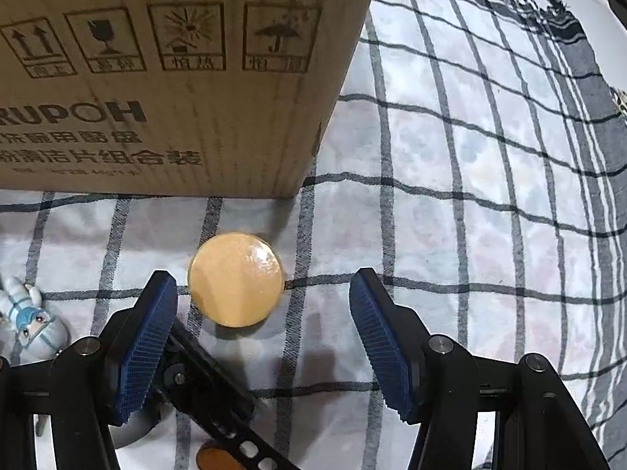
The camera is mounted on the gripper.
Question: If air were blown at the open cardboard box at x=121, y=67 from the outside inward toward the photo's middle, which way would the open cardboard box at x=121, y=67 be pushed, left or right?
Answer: right

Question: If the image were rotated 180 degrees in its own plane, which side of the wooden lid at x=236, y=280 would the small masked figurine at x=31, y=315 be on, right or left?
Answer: right

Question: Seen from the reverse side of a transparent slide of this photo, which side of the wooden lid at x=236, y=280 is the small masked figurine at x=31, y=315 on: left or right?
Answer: right

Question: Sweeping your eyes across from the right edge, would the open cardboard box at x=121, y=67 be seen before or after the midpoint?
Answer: after

